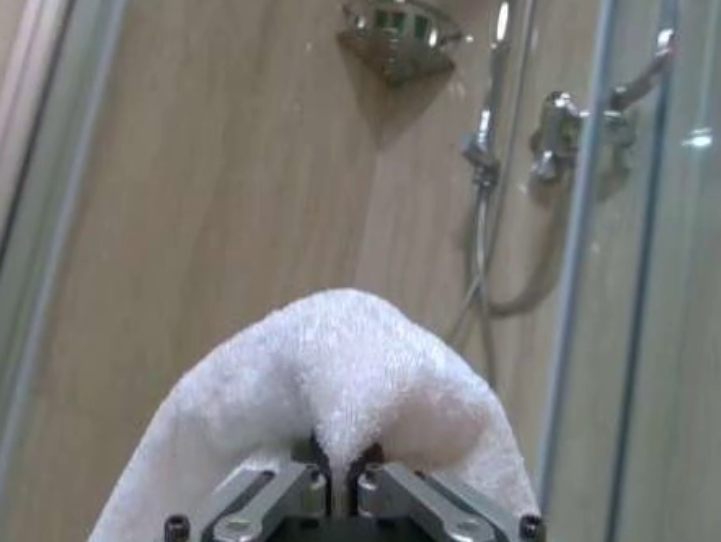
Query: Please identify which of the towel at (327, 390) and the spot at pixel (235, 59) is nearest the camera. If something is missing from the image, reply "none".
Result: The towel at (327, 390).
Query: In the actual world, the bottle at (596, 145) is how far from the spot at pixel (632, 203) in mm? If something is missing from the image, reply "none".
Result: none
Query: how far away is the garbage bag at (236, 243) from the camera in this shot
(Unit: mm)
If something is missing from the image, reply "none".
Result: none
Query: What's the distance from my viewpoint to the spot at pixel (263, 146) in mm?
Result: Approx. 867 mm.
